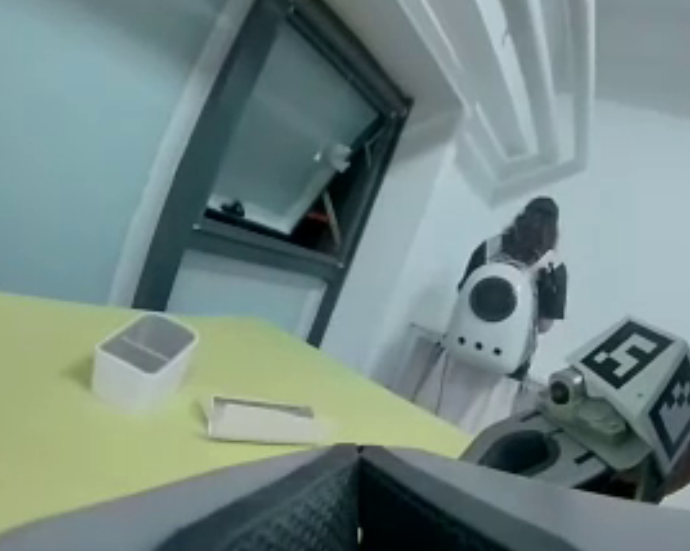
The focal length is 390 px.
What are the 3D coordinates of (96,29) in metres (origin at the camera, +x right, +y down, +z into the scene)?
(-0.601, -0.585, 0.743)

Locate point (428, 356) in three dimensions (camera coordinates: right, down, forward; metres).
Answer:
(0.463, 0.453, 2.114)

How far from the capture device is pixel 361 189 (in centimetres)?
178.9

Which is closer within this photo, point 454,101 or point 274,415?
point 274,415

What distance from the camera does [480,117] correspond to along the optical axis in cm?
187.3

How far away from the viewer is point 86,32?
728 mm

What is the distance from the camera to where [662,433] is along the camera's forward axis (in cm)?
18.9

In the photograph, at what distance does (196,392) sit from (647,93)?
2891mm

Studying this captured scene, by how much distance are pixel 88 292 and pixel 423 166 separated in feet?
4.558

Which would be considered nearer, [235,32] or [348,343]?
[235,32]

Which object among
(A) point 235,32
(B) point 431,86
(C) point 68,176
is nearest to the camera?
(C) point 68,176

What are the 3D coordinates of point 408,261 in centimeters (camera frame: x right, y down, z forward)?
(27.4, -6.1, 167.2)

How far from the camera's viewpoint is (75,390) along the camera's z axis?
0.418 meters

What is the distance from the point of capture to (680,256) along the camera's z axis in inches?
70.52

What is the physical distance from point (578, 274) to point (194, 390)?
2.238m

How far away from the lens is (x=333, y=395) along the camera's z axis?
29.13 inches

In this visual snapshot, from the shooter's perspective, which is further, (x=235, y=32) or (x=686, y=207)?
(x=686, y=207)

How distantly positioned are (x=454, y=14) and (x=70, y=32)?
1.263 meters

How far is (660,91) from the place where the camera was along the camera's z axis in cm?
191.3

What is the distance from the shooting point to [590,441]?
8.53 inches

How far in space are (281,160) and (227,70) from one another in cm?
62.7

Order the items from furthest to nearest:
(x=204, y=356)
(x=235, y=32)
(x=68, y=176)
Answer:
(x=235, y=32) > (x=68, y=176) > (x=204, y=356)

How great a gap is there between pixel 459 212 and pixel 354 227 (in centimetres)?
63.6
